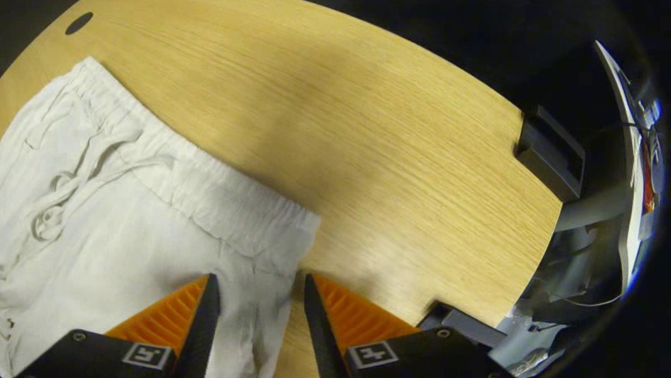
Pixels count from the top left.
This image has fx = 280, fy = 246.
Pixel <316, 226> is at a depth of 0.16 meters.
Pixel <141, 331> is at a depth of 0.07 meters.
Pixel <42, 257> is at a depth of 0.11 meters.
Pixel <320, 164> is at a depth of 0.17 meters.
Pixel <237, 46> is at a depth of 0.18 meters.
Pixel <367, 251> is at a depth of 0.16 meters.
